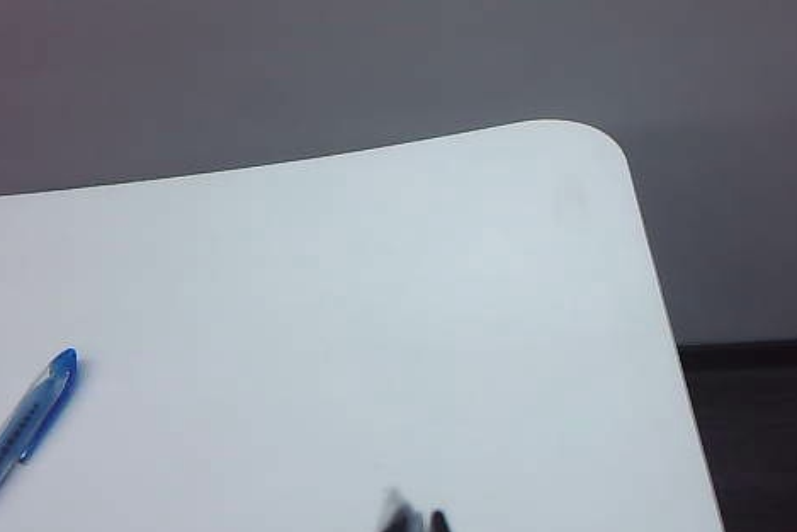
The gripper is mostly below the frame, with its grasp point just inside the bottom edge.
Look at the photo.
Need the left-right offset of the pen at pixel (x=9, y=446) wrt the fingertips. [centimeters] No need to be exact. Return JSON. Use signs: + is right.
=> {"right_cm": -20}
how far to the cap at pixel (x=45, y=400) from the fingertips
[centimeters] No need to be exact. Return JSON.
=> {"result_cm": 31}
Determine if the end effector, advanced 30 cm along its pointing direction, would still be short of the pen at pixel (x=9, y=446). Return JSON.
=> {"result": false}
